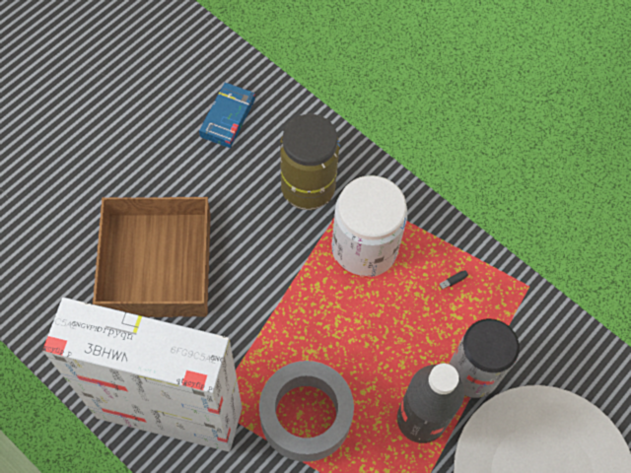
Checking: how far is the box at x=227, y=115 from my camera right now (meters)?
1.33 m.

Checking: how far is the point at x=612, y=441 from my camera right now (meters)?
1.16 m.

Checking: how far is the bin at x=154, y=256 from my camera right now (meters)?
1.26 m.

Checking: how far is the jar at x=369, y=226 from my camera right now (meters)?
1.14 m.

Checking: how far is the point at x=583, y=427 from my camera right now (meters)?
1.17 m.

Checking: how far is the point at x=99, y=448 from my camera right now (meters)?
2.00 m.

